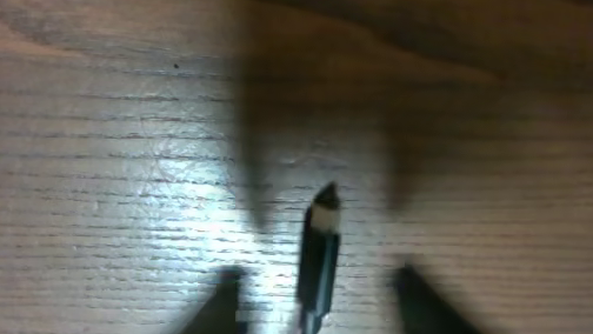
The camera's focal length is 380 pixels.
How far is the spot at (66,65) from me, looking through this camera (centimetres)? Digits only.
9.4
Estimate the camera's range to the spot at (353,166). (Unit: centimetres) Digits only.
10.5
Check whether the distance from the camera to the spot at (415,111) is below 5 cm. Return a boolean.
False
